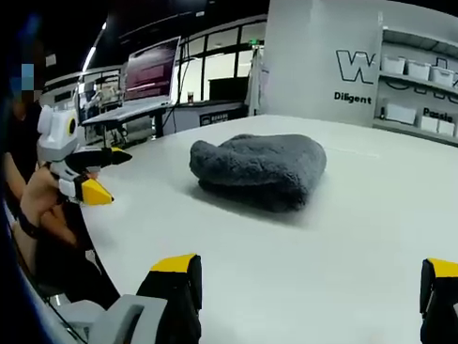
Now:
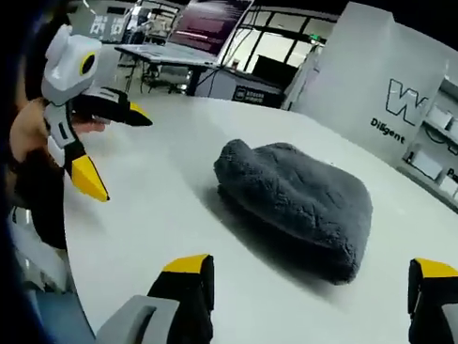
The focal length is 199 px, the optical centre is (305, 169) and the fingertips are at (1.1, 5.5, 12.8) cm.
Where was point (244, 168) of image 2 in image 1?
[206, 155]
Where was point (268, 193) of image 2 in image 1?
[225, 162]
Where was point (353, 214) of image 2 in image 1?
[293, 154]
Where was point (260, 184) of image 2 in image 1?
[219, 160]
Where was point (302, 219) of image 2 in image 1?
[251, 168]
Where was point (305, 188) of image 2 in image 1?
[254, 152]
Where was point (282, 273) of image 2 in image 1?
[256, 218]
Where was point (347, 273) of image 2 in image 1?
[300, 196]
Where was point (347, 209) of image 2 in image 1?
[288, 152]
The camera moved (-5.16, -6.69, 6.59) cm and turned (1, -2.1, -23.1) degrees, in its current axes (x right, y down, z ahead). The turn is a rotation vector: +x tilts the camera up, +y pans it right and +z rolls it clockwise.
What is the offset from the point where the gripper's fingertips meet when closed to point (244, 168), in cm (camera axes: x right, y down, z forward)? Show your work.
Match in image 1: (206, 155)
Lens distortion: too large to triangulate
Depth ≈ 19.9 cm
Right of the camera ≈ -6.3 cm
Down from the camera ≈ -0.1 cm
Offset = (right, down, depth) − fingertips = (-6.3, -0.1, 19.9) − (1.1, 5.5, 12.8) = (-7.4, -5.6, 7.1) cm
Would the fingertips close on that exact spot? no
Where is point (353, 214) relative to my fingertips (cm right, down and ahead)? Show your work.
Match in image 1: (293, 154)
Lens distortion: small
Without the rotation = (293, 154) rotated by (-1, 2.1, 23.1) degrees = (306, 155)
Shift in y = 155 − 214 = -59 px
Pixels from centre = 155 − 169 = -14 px
Depth = (focal length × move down − pixels from centre × move ahead) / shift = (199 × (-6.69) − (-14) × 6.59) / (-59) = (-1331.31 − (-92.26)) / (-59) = -1239.05 / (-59) = 21.0 cm
Right of the camera ≈ 5.2 cm
Down from the camera ≈ 5.0 cm
Offset = (right, down, depth) − fingertips = (5.2, 5.0, 21.0) − (1.1, 5.5, 12.8) = (4.1, -0.5, 8.2) cm
Would the fingertips close on that exact spot? no
